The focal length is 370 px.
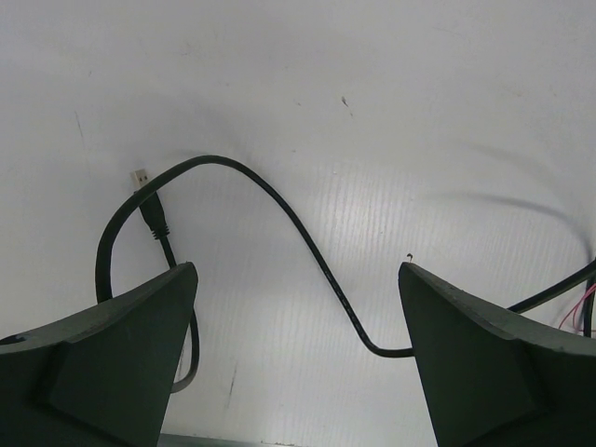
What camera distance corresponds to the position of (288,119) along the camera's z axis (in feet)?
0.852

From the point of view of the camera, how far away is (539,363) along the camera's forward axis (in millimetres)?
62

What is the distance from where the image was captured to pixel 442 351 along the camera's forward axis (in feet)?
0.343

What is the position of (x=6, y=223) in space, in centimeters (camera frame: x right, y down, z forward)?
(-20.3, -0.4, 25.0)

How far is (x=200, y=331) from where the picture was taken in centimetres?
27.2

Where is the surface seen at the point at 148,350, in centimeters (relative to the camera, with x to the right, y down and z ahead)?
(-4.4, 3.5, 10.5)

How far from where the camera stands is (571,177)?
28.5 cm

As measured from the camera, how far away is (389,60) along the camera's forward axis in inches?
10.31

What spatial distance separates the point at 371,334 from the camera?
285 millimetres

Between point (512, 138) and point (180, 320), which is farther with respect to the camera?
point (512, 138)

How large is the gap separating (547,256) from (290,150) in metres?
0.222

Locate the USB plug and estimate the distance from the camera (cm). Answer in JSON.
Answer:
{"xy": [142, 175], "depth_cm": 25.3}

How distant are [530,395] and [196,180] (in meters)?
0.234

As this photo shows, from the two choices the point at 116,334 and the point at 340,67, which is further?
the point at 340,67

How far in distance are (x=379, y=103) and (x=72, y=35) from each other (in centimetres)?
21.4

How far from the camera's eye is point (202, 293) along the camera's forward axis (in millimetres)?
268

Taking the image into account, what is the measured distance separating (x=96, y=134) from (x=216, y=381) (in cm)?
19.8

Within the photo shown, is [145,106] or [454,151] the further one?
[454,151]

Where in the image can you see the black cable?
[311,245]
